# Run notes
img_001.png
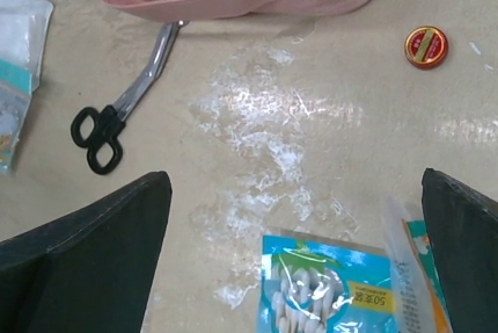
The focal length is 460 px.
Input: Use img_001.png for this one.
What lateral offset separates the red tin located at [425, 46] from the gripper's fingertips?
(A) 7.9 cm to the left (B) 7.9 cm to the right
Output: B
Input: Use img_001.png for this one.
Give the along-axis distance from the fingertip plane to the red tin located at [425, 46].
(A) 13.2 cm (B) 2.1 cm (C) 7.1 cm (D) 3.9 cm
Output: A
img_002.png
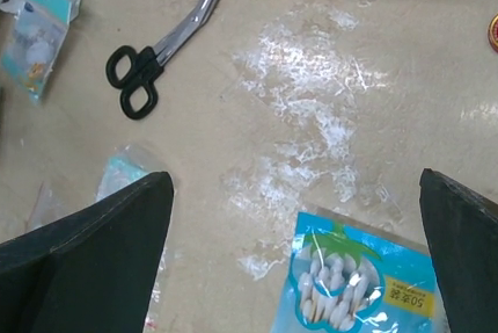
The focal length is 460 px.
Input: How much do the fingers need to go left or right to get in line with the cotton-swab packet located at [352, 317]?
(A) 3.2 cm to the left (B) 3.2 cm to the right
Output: B
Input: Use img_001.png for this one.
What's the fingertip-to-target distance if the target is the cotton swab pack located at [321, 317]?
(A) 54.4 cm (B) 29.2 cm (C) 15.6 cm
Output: C
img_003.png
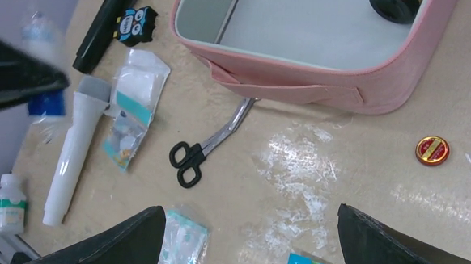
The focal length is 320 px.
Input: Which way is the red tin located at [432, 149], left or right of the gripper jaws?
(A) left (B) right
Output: B
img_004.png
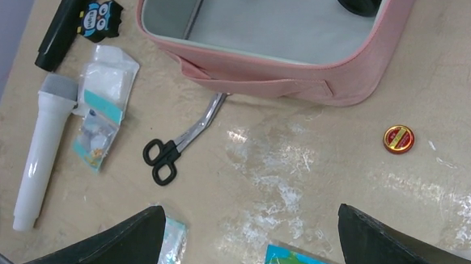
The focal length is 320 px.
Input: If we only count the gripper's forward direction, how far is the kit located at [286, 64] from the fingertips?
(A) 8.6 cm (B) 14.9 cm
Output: B
